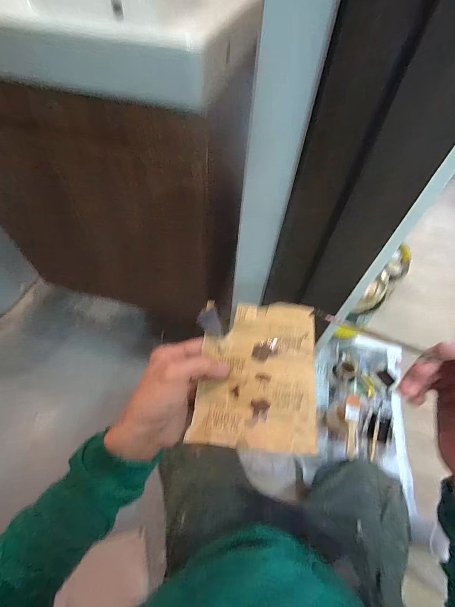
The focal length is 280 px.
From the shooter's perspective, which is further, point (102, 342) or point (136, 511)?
point (102, 342)

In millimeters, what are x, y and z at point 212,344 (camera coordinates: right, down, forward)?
(-16, 44, 299)

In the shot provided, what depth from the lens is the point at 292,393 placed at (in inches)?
10.52

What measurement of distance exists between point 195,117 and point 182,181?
0.334 feet

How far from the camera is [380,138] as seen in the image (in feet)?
0.699

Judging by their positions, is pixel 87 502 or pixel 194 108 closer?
pixel 87 502

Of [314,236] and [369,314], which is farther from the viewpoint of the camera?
[369,314]

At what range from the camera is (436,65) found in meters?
0.177

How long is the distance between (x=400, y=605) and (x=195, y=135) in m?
0.798

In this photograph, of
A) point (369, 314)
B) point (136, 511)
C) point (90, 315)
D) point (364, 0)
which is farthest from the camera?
point (90, 315)

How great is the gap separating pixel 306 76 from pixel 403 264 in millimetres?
1112

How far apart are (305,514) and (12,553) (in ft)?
1.571

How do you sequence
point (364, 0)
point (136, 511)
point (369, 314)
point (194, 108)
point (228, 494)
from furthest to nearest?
point (369, 314) > point (136, 511) > point (228, 494) > point (194, 108) > point (364, 0)

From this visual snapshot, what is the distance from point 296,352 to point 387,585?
0.489m

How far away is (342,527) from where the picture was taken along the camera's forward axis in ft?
1.732

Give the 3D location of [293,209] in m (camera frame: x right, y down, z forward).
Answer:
(0.073, -0.105, 0.310)

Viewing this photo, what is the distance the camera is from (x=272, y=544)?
41.7 cm

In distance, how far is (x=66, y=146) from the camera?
18.31 inches

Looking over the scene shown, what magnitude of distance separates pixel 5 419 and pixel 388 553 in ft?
3.293

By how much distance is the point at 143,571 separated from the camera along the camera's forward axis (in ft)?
2.223

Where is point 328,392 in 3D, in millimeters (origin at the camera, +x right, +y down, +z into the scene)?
(333, 293, 922)

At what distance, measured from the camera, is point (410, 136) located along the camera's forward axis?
0.687ft

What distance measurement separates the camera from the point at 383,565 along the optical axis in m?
0.482
